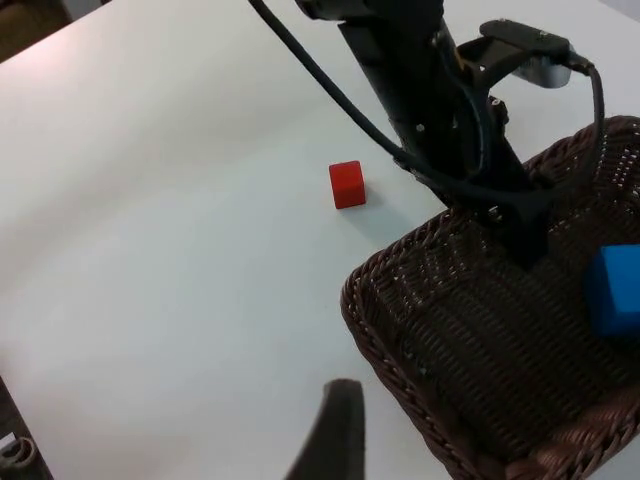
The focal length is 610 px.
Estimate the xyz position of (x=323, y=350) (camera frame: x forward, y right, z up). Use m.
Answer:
(0.489, 0.004, -0.075)

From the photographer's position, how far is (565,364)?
44.9 cm

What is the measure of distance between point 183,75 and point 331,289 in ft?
1.053

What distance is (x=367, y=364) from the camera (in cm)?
47.8

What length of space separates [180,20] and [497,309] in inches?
19.87

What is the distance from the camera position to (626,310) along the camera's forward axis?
40.9 centimetres

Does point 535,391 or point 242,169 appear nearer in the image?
point 535,391

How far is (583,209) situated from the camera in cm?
51.0

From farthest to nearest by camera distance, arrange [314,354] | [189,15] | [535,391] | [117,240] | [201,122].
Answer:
[189,15], [201,122], [117,240], [314,354], [535,391]

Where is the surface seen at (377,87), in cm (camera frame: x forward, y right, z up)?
(36.0, 3.5, 10.1)

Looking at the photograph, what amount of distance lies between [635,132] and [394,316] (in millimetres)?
236

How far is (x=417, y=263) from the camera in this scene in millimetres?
459

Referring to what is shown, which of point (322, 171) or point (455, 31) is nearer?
point (322, 171)

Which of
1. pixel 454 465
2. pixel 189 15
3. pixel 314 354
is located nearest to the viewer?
pixel 454 465

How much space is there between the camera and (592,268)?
1.484 ft

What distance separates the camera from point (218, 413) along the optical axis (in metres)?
0.474

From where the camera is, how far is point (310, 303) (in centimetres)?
51.2

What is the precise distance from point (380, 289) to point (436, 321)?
59 mm

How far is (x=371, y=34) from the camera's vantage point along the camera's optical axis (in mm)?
326

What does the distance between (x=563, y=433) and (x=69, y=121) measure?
564 mm

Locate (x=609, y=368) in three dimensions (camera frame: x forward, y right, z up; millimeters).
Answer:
(444, 209, -80)

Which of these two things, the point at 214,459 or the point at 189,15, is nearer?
the point at 214,459

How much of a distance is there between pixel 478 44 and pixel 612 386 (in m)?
0.255
